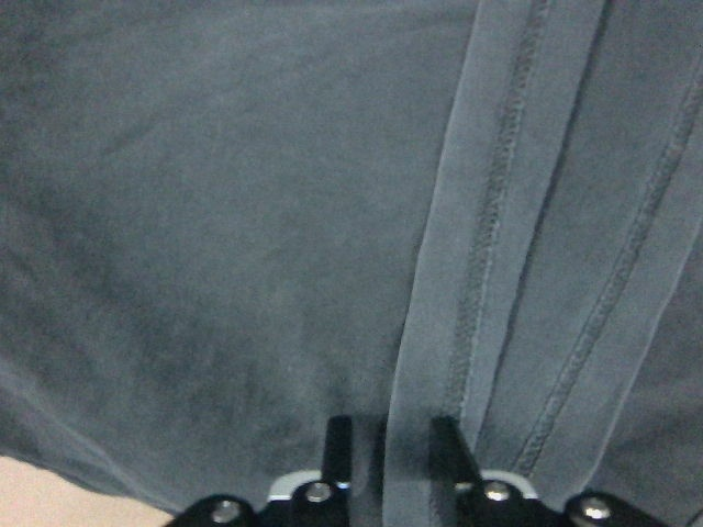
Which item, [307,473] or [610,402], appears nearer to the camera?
[307,473]

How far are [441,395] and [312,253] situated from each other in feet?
0.207

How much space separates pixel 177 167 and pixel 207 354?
0.210 feet

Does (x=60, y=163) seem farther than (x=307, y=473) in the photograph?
Yes

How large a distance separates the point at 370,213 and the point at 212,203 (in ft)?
0.173

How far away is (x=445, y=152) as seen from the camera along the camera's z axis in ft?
0.539

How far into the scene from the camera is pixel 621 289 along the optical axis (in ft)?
0.537

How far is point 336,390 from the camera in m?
0.172

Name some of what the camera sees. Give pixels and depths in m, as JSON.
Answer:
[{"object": "hem strip", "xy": [439, 329], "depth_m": 0.165}]

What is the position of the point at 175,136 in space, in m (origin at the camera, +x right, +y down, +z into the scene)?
(-0.059, -0.041, 0.168)

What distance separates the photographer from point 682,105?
6.43 inches

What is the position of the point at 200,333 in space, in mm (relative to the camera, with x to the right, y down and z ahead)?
(-52, 25, 175)

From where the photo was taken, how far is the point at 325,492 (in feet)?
0.368

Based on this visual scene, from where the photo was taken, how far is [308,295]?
171 mm

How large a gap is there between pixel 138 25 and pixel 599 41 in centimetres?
14.9

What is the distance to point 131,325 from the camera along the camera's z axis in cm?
17.6

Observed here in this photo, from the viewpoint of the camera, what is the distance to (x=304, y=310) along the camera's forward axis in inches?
6.75
